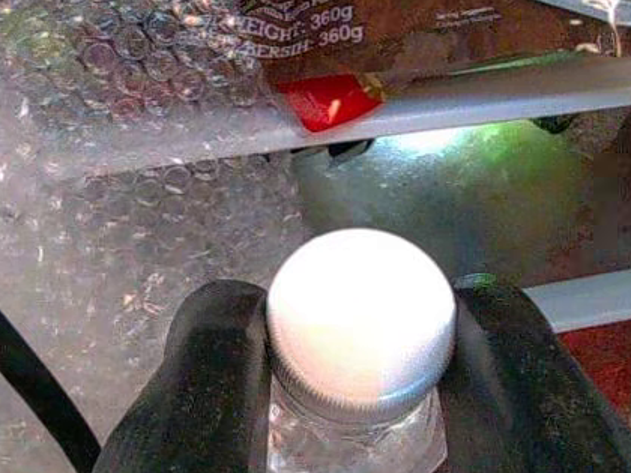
Depth of the surface at (537, 245) from the viewer? No need to be exact.

45 cm

Is the surface at (244, 54) or the surface at (484, 358) the nearer one?

The surface at (484, 358)

Depth reading at the surface at (550, 397)? No need to be exact.

7 cm

The surface at (392, 334) vs the surface at (373, 122): is the first one nearer the camera?

Yep

What's the depth to the surface at (323, 455)? No need to be exact.

11 cm

distance the surface at (323, 455) and the surface at (244, 54)
No need to be exact.

16 cm

